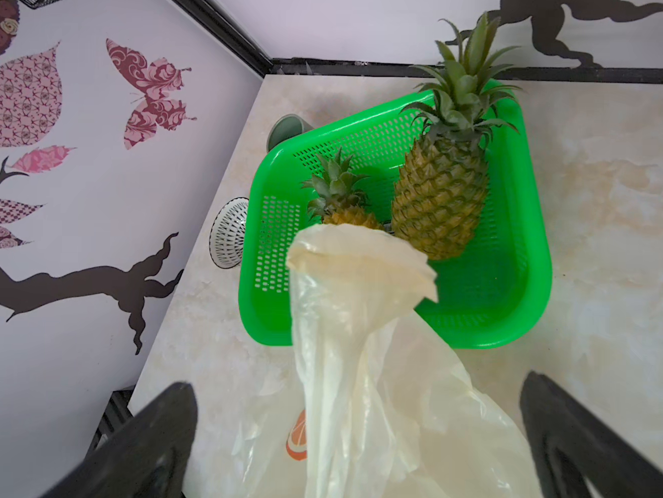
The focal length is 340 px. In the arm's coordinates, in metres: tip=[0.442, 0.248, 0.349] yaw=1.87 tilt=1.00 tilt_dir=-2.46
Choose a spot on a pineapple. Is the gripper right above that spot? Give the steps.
Pineapple: pixel (444, 174)
Going straight down, the gripper lands at: (514, 380)
Error right in the image ≈ -0.020 m
Error up in the image ≈ 0.170 m
Image right, in the arm's axes = (cos(yaw), sin(yaw)) = (cos(1.87), sin(1.87)) = (-0.295, 0.956)
Image up, in the arm's axes = (-sin(yaw), cos(yaw)) = (-0.956, -0.295)
Move = error right × image right + error up × image up = -0.020 × (-0.295, 0.956) + 0.170 × (-0.956, -0.295) = (-0.157, -0.069) m
Goal = tip + move = (0.442, 0.248) + (-0.157, -0.069) = (0.285, 0.179) m
Length of the move = √((-0.157)² + (-0.069)²) = 0.171 m
Lined up (within 0.02 m)? 0.171 ≥ 0.02, so no
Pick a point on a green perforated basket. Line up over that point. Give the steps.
Green perforated basket: pixel (494, 284)
Going straight down, the gripper lands at: (514, 380)
Error right in the image ≈ -0.005 m
Error up in the image ≈ 0.093 m
Image right, in the arm's axes = (cos(yaw), sin(yaw)) = (cos(1.87), sin(1.87)) = (-0.295, 0.956)
Image up, in the arm's axes = (-sin(yaw), cos(yaw)) = (-0.956, -0.295)
Move = error right × image right + error up × image up = -0.005 × (-0.295, 0.956) + 0.093 × (-0.956, -0.295) = (-0.087, -0.032) m
Goal = tip + move = (0.442, 0.248) + (-0.087, -0.032) = (0.355, 0.216) m
Length of the move = √((-0.087)² + (-0.032)²) = 0.093 m
Lined up before moving (within 0.02 m)? 0.093 ≥ 0.02, so no
